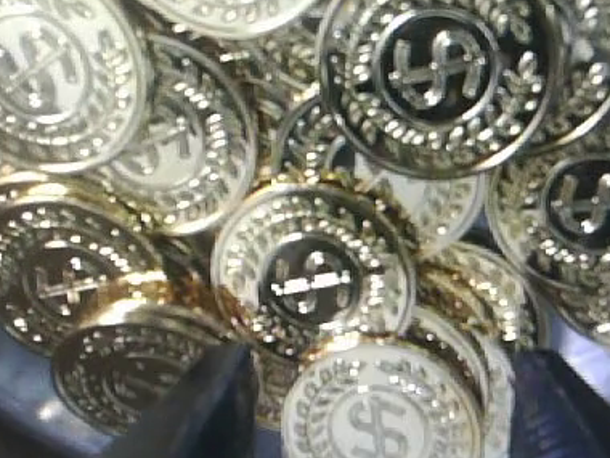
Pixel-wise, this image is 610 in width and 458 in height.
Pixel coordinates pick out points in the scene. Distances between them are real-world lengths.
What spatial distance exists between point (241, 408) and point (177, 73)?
0.050 metres

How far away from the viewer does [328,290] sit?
128 mm

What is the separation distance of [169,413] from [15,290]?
57mm

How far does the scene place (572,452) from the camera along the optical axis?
0.291 feet

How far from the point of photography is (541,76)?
0.349 feet

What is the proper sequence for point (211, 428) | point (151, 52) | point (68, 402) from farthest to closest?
1. point (68, 402)
2. point (151, 52)
3. point (211, 428)

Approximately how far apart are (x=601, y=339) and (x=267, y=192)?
61 millimetres

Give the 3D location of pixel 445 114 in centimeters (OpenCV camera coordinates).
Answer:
(2.0, -1.6, 11.1)

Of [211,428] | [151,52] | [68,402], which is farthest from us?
[68,402]

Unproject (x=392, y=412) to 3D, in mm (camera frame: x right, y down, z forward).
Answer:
(15, 30, 133)

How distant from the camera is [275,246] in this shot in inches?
5.02

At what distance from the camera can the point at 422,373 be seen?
12.8cm

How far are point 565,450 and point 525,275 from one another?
4.2 centimetres

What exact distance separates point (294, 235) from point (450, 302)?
2.8 centimetres

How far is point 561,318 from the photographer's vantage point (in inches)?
5.18

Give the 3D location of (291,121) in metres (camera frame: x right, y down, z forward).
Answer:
(-0.002, -0.016, 0.120)

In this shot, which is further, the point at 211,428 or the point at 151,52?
the point at 151,52

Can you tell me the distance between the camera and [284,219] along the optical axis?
0.126 metres

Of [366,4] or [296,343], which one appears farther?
[296,343]

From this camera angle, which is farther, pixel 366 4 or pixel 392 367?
pixel 392 367

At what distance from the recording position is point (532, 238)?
0.406 feet

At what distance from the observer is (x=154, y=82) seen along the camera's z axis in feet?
0.401
